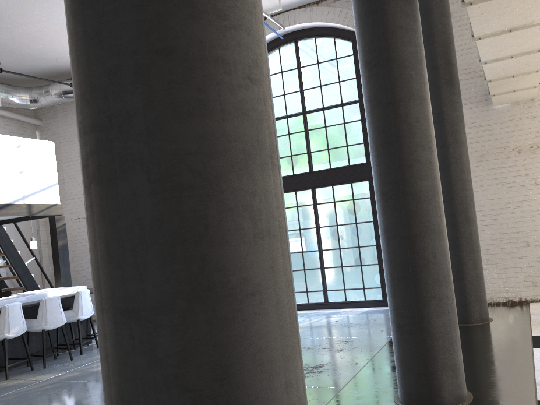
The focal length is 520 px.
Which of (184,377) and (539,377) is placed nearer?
(184,377)

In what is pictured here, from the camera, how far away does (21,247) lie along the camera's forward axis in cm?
1149

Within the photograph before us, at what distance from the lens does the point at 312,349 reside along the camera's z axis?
20.5 ft

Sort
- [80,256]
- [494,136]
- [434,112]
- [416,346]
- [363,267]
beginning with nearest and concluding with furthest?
[416,346] < [434,112] < [494,136] < [363,267] < [80,256]

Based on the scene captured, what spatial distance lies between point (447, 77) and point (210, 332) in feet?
21.2

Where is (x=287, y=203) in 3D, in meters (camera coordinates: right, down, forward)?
(0.33, 0.01, 9.69)

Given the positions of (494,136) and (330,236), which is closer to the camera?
(494,136)

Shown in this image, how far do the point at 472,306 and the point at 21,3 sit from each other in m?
7.95

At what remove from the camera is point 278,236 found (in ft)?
4.26

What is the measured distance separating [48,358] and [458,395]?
610 cm

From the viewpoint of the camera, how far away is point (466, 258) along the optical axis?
262 inches

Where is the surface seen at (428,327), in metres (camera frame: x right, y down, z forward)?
(1.20, 0.95, 3.88)

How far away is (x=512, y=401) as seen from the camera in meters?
3.80

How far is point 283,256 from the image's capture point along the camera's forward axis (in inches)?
51.7

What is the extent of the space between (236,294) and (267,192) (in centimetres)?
27

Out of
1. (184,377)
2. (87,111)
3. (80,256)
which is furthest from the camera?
(80,256)

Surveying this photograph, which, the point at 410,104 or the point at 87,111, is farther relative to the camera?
the point at 410,104

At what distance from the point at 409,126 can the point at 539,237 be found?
4733 mm

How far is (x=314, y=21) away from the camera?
9.13 m

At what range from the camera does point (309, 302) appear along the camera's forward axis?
31.1 ft

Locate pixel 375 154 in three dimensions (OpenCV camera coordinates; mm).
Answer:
(844, -381, 4127)

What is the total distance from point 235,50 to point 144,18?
0.22 meters

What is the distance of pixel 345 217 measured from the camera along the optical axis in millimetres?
9186
